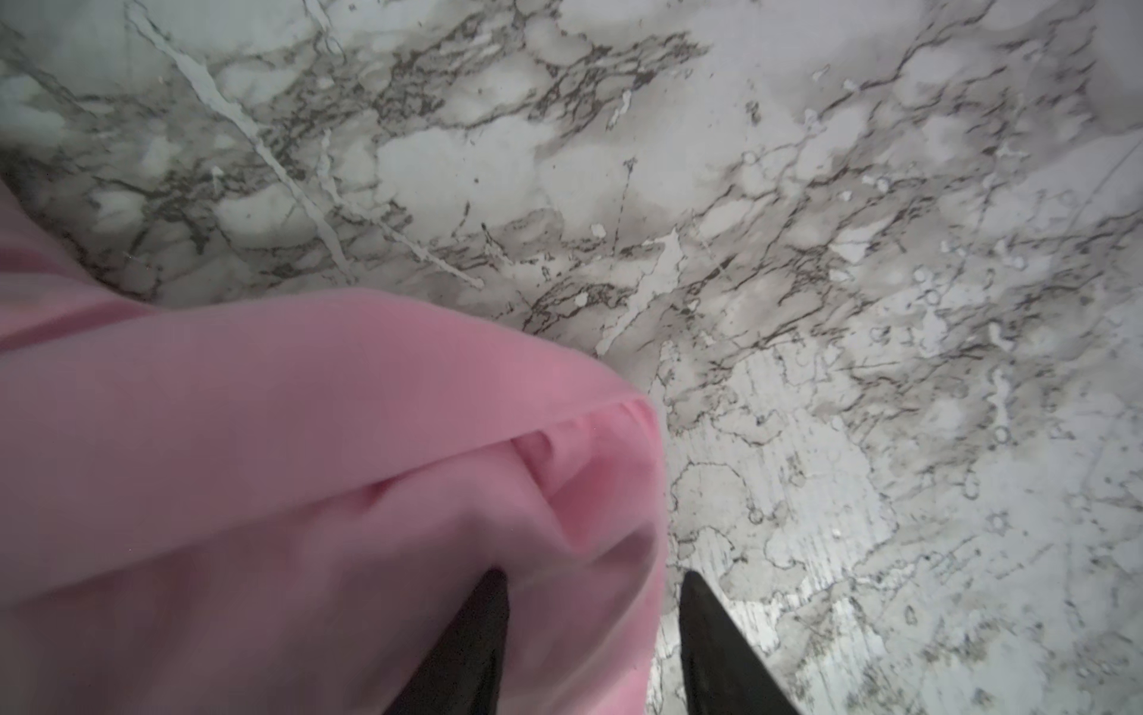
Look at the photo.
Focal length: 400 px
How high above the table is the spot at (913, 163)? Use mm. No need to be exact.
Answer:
0 mm.
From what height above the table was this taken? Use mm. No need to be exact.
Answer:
133 mm.
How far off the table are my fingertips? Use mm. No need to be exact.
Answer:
34 mm.
